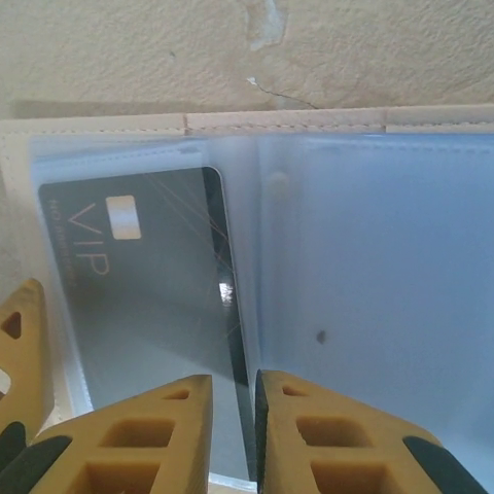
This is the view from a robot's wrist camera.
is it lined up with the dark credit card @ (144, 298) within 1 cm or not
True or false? false
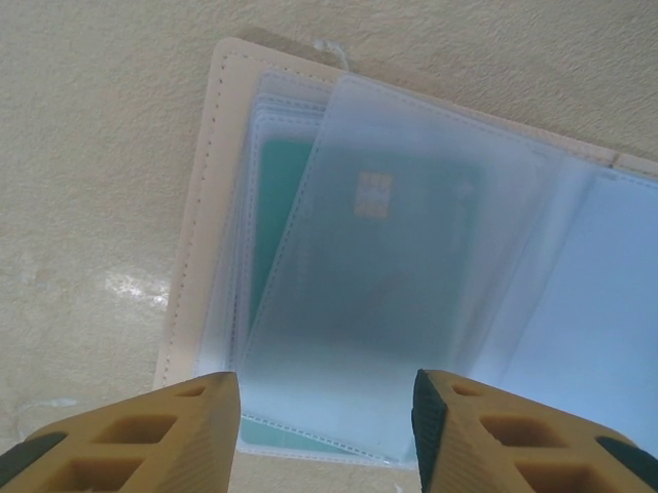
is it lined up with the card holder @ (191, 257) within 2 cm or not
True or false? false
